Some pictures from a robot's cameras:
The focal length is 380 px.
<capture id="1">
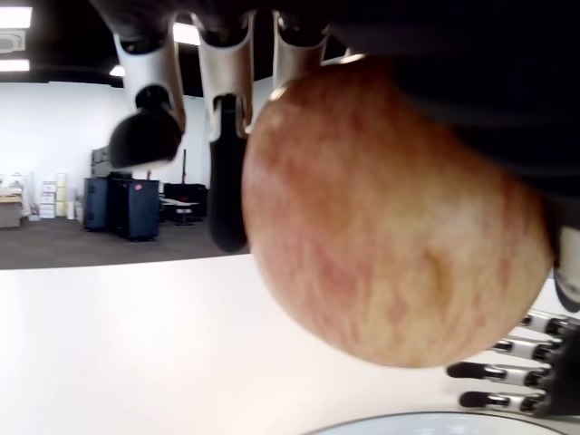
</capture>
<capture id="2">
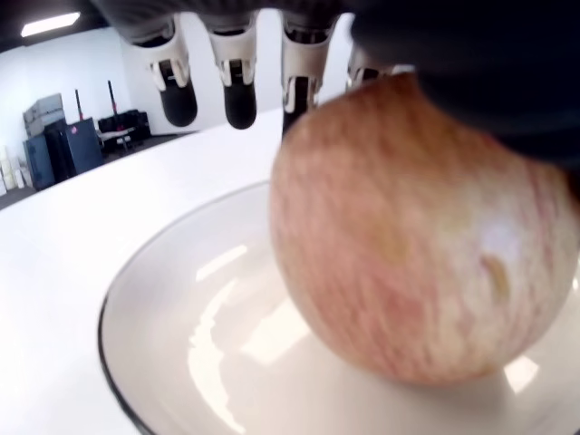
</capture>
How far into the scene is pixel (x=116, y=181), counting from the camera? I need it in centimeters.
48.2 cm
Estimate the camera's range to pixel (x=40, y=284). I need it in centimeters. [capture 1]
44.5 cm
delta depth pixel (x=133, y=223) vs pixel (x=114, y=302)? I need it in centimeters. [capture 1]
353.0 cm
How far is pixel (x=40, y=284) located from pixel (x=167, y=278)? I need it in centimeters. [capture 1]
20.6 cm
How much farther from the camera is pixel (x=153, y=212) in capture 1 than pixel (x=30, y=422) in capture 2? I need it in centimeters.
401.5 cm
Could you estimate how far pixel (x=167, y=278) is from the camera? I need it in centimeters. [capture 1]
55.9 cm
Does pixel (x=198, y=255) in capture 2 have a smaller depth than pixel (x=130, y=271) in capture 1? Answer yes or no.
Yes
